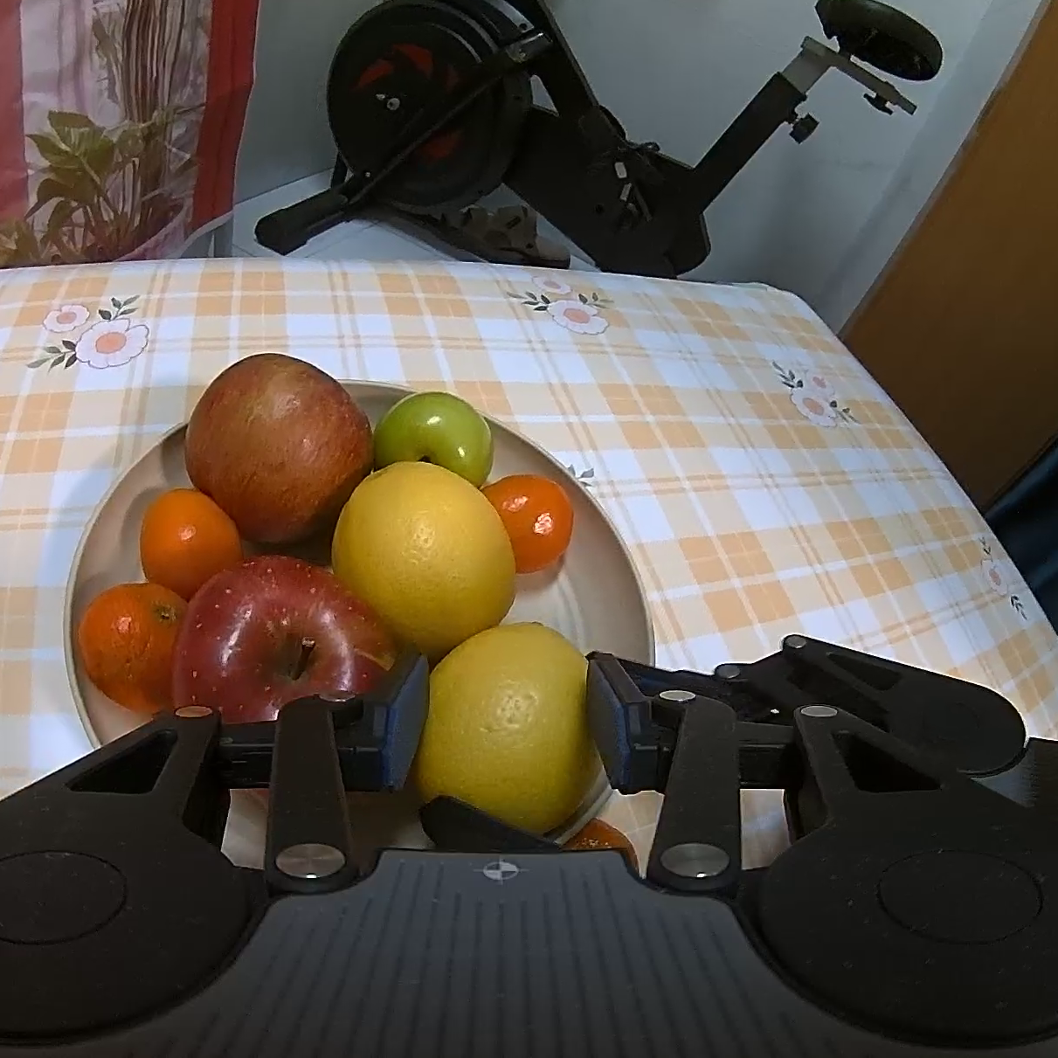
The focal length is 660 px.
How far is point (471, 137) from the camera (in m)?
1.08
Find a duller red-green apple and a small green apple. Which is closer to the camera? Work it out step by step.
Duller red-green apple: at (279, 446), depth ≈ 19.6 cm
Small green apple: at (432, 446), depth ≈ 22.5 cm
Comparison: 19.6 < 22.5
Closer: duller red-green apple
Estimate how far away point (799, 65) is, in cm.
74.5
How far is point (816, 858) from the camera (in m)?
0.06
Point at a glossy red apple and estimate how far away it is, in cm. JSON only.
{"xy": [279, 638], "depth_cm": 14.8}
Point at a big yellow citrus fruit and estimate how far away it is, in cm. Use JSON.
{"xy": [506, 725], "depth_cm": 15.6}
